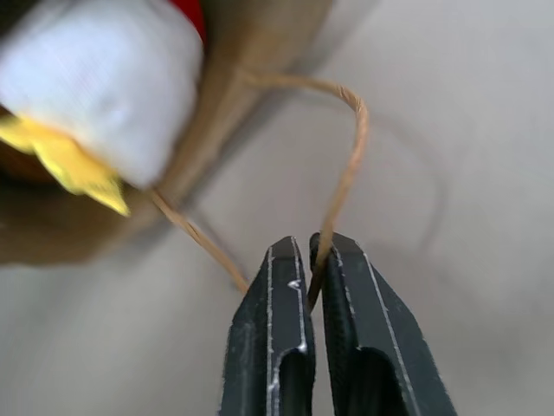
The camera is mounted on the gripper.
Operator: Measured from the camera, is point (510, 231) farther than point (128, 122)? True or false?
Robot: false
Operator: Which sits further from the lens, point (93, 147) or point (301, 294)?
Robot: point (93, 147)
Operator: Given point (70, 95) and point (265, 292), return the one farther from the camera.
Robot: point (70, 95)
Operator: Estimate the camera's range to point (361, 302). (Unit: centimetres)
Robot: approx. 6.6 cm
